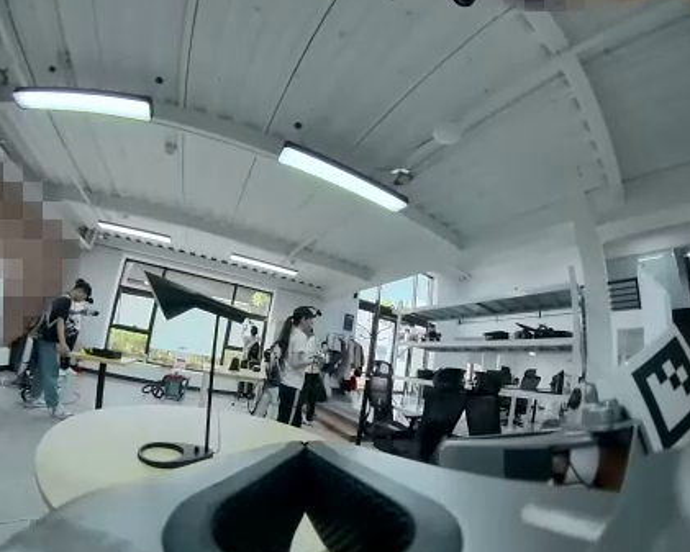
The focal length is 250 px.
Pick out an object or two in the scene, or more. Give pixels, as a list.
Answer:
- lamp [195, 297]

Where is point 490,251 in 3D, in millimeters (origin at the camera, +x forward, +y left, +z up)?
(2719, -1643, 305)

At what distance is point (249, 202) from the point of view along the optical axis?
2700 millimetres

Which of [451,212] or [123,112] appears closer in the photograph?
[123,112]

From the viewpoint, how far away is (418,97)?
4.869 feet

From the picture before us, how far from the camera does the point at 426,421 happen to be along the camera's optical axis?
1.467 meters

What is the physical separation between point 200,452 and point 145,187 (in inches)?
121.66

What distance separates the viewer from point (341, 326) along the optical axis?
5.373 metres

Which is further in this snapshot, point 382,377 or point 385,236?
point 385,236

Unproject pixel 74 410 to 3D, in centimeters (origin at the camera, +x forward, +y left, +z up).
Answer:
(134.9, 272.6, -131.3)

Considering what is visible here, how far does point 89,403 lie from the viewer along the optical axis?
5.353 ft

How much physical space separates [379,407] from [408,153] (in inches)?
84.31

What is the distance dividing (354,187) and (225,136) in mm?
1026

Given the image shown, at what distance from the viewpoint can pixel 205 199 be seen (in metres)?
2.617

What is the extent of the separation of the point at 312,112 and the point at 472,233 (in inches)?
88.33

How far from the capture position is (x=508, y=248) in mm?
2525

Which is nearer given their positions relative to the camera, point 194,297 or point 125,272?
point 194,297

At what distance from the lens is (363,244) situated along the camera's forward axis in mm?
3520
